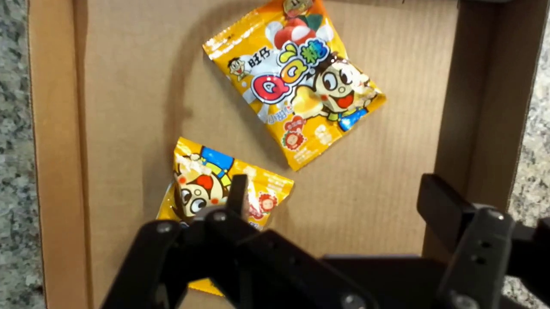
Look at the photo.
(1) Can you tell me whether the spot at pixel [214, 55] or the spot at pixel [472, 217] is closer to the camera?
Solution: the spot at pixel [472, 217]
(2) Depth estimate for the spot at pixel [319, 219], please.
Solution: 26.2cm
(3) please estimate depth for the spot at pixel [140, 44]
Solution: 21.7cm
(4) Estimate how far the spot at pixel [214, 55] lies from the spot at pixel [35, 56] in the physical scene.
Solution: 10.3cm
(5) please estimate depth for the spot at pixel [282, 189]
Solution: 24.0cm
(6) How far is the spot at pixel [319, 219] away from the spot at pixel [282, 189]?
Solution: 4.6cm
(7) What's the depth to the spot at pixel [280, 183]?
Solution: 24.0cm
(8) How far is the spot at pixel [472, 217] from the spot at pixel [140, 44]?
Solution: 21.9cm
